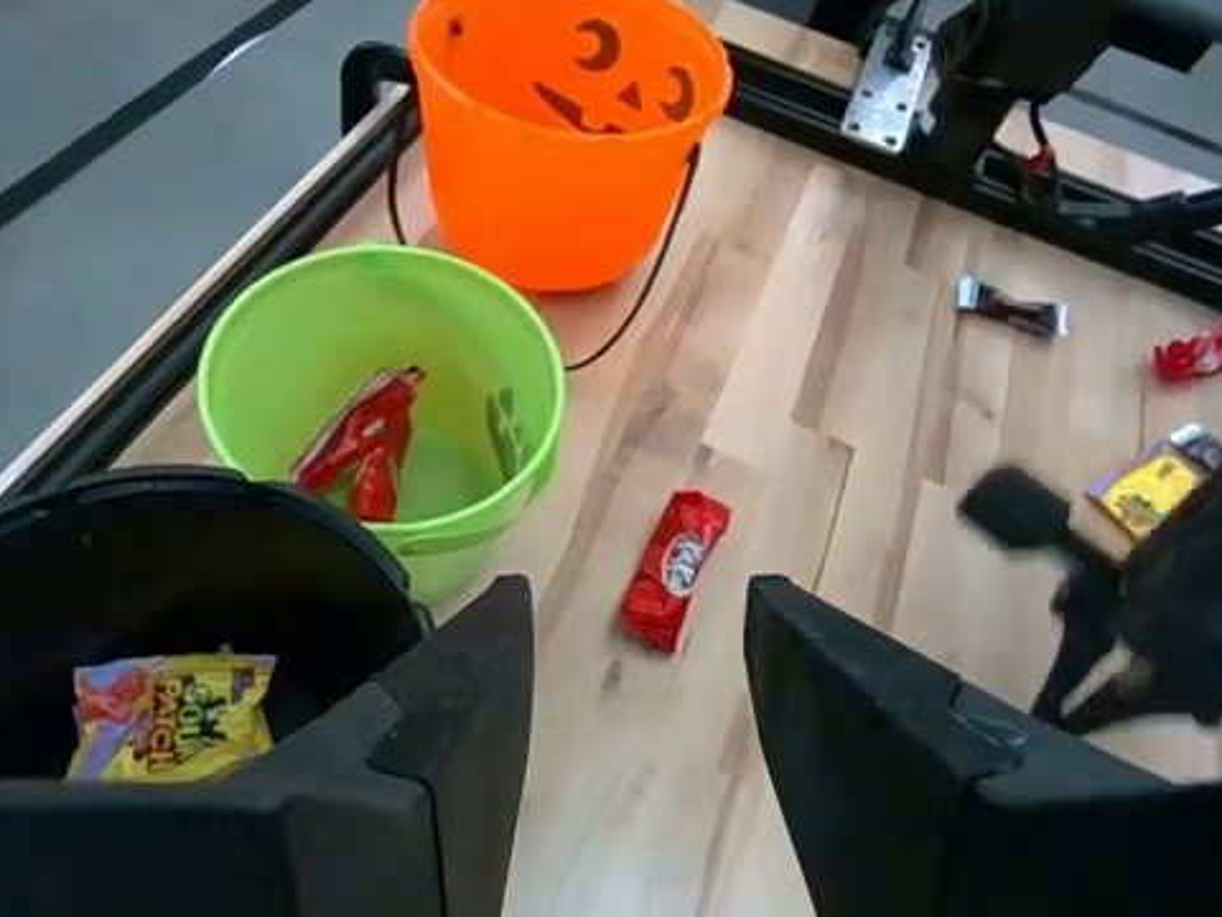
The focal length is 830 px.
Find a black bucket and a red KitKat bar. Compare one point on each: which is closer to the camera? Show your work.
Black bucket: pixel (26, 615), depth ≈ 28.7 cm
Red KitKat bar: pixel (675, 564), depth ≈ 42.0 cm
Compare the depths: 28.7 < 42.0
Answer: black bucket
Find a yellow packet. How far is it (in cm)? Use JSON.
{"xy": [164, 706], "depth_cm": 32.5}
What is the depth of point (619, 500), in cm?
45.7
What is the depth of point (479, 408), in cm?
42.6
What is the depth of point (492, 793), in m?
0.08
